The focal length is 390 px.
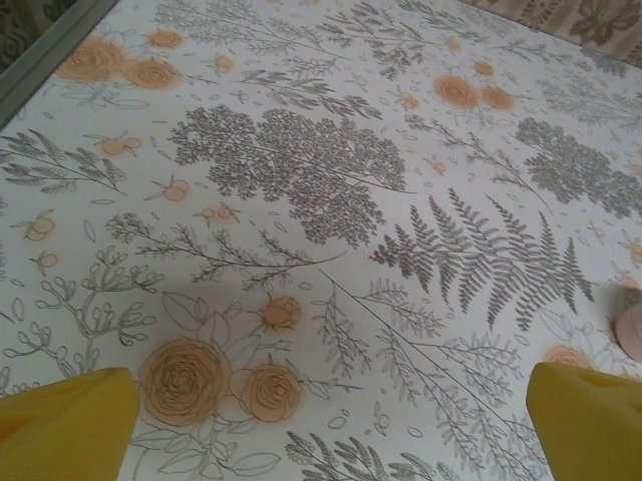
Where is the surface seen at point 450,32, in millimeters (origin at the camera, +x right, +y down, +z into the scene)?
(125, -206, 382)

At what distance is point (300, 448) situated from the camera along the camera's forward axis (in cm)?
17.7

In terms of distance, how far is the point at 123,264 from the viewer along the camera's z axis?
0.653 feet

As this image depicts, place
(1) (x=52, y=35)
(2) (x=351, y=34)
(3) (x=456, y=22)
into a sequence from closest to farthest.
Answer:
1. (1) (x=52, y=35)
2. (2) (x=351, y=34)
3. (3) (x=456, y=22)

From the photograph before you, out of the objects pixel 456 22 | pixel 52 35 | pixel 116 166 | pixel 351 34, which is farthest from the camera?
pixel 456 22

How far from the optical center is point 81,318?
0.18 m

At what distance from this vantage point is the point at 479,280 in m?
0.25

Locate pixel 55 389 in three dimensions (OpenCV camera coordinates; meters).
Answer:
(-0.053, 0.029, 0.076)

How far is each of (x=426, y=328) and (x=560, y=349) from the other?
0.09 metres

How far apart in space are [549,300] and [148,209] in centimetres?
25.2

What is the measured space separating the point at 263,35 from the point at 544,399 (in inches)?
12.52

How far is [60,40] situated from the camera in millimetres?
264

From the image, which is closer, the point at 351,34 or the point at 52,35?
the point at 52,35

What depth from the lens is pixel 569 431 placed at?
0.257 ft

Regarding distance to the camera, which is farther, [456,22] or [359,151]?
[456,22]

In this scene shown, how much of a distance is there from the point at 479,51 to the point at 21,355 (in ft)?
1.39

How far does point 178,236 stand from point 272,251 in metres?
0.05

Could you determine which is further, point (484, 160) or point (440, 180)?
point (484, 160)

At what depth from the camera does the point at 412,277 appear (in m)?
0.23

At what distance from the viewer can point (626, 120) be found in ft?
1.24

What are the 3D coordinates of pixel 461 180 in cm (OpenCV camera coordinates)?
(10.0, -4.4, 28.4)

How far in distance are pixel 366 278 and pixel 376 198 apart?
0.06 m

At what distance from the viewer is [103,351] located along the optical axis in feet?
0.58
